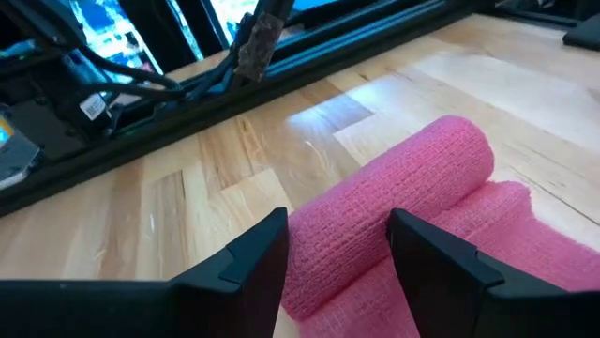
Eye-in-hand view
1. Depth of point column 452, row 108 from the viewer?
around 7.9 inches
2. Say how much deeper point column 371, row 125 sits than point column 260, row 278.
around 5.6 inches
3. Which is closer to the camera if you compare point column 264, row 215 and point column 490, row 81?
point column 264, row 215
4. Please determine how far apart point column 328, row 167 and point column 452, row 108 are.
around 3.7 inches
5. Pick the nearer of point column 328, row 167 and point column 418, row 298.
point column 418, row 298
6. distance from point column 264, row 215 to point column 371, row 125?
around 3.8 inches
7. Between point column 418, row 298 and point column 490, row 81, what's the distance?
around 7.5 inches
